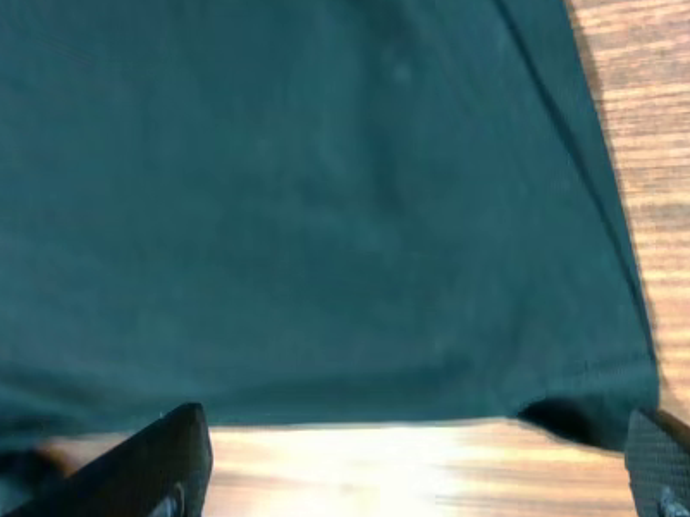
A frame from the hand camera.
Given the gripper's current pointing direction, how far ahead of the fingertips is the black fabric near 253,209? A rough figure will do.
around 4 in

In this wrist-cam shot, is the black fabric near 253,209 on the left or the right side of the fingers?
left

